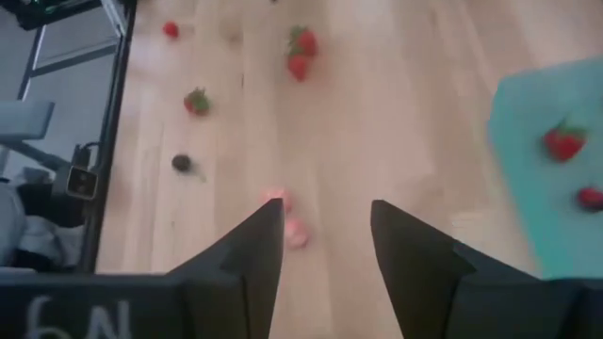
**Question:** Can the hand, opened 6.8 cm, get around the strawberry @ x=195, y=100? (Y/N)
**Answer:** Y

**Question:** From this vantage point, how far off is the strawberry @ x=195, y=100, in centimetres?
**Answer:** Around 44.9 cm.

